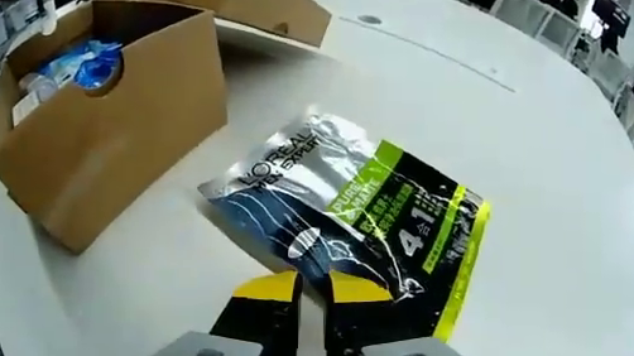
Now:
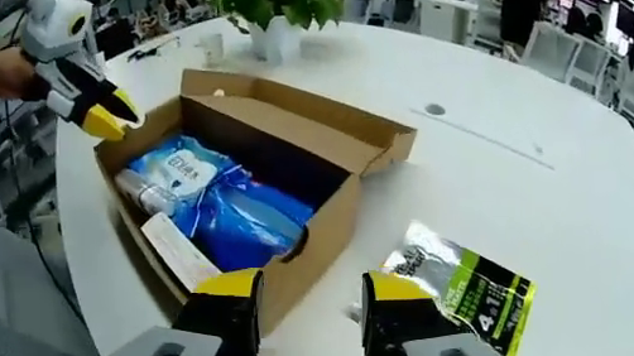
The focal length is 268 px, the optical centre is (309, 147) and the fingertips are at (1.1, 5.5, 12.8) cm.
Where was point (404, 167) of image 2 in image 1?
[315, 57]
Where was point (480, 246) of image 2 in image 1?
[406, 142]
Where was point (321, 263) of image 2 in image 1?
[177, 140]
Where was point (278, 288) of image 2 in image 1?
[82, 132]
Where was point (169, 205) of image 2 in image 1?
[46, 87]
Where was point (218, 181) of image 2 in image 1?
[94, 58]
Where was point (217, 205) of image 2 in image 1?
[79, 73]
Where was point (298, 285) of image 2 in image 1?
[136, 158]
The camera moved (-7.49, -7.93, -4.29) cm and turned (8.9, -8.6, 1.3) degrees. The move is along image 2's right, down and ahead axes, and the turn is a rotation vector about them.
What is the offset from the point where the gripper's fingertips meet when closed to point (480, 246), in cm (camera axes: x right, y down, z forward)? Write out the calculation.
Match in image 1: (406, 142)
Lens distortion: too large to triangulate
Depth: about 22.5 cm
Right of the camera: about 17.8 cm
Down from the camera: about 10.4 cm
Offset = (right, down, depth) - fingertips = (17.8, 10.4, 22.5) - (1.1, 5.5, 12.8) = (16.7, 4.9, 9.7) cm
Between the fingers? no
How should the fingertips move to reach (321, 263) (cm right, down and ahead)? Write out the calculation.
Match in image 1: (177, 140)
Lens distortion: too large to triangulate
Depth: about 20.3 cm
Right of the camera: about 0.9 cm
Down from the camera: about 9.4 cm
Offset = (right, down, depth) - fingertips = (0.9, 9.4, 20.3) - (1.1, 5.5, 12.8) = (-0.2, 3.9, 7.5) cm
Between the fingers? no
